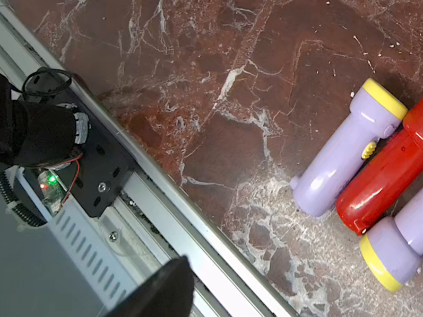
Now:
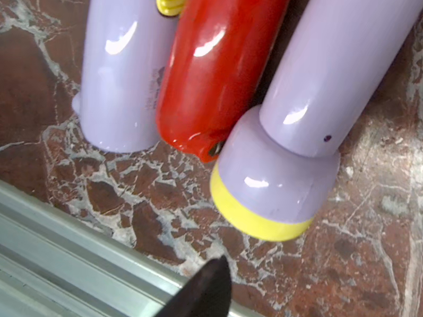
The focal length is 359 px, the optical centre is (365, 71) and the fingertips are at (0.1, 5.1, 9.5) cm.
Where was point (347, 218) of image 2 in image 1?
[409, 298]
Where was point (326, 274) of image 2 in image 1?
out of view
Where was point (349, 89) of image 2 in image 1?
out of view
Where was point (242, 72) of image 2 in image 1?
[389, 198]
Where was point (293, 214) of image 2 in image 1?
[401, 277]
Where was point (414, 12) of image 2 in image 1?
out of view
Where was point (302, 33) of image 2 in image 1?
out of view
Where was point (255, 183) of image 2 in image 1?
[390, 253]
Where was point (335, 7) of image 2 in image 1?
out of view
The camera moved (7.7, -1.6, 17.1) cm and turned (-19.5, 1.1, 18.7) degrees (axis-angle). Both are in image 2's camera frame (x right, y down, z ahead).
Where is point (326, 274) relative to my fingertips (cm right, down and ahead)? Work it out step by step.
In image 1: out of view, so can't triangulate
Estimated depth ≈ 18.0 cm
Right of the camera ≈ -2.0 cm
Down from the camera ≈ 9.5 cm
Offset = (right, down, depth) − fingertips = (-2.0, 9.5, 18.0) − (0.1, 5.1, 9.5) = (-2.1, 4.4, 8.5) cm
Is that point where the fingertips would close? no
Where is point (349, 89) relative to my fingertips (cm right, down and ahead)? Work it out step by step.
In image 1: out of view, so can't triangulate
Estimated depth ≈ 12.4 cm
Right of the camera = (x − centre x) × depth ÷ focal length = (349 − 365) × 12.4 ÷ 359 = -0.6 cm
Down from the camera = (y − centre y) × depth ÷ focal length = (89 − 71) × 12.4 ÷ 359 = 0.6 cm
Offset = (right, down, depth) − fingertips = (-0.6, 0.6, 12.4) − (0.1, 5.1, 9.5) = (-0.7, -4.5, 2.9) cm
Is that point where the fingertips would close? no
